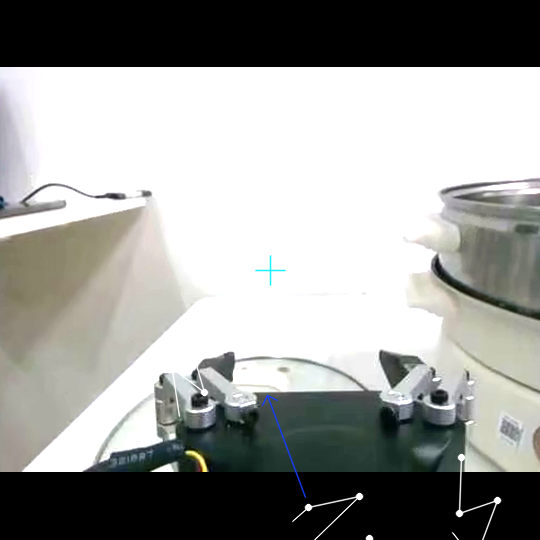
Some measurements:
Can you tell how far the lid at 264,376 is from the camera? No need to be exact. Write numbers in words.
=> three hundred thirty-four millimetres
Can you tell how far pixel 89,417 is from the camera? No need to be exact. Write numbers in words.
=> four hundred eleven millimetres
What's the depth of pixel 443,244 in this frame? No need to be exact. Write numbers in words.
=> two hundred ninety-four millimetres
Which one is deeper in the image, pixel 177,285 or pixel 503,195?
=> pixel 177,285
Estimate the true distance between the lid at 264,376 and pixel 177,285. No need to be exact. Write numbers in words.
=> four hundred seventy-seven millimetres
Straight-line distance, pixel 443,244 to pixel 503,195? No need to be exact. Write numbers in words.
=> one hundred fifty-two millimetres
